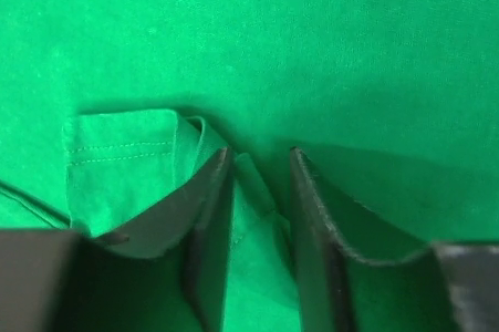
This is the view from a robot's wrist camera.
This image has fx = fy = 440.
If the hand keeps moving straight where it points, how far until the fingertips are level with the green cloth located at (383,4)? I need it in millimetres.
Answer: Roughly 26 mm ahead of the tips.
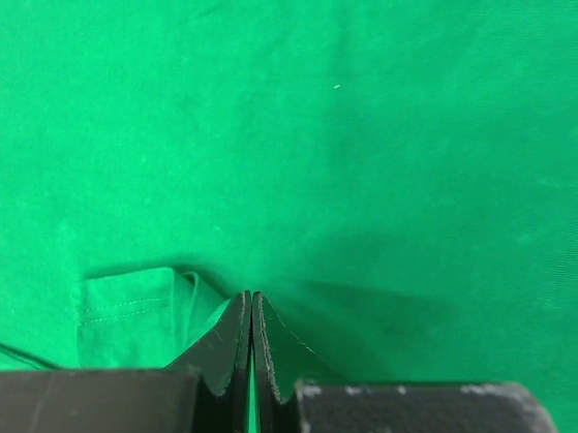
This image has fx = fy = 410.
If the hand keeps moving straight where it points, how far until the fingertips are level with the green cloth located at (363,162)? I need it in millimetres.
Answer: Roughly 35 mm ahead of the tips.
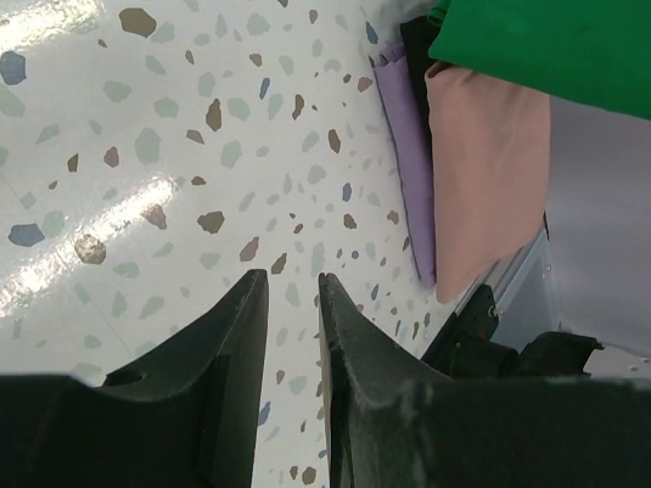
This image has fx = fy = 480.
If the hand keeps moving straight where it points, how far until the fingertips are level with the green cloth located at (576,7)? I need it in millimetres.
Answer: Roughly 228 mm ahead of the tips.
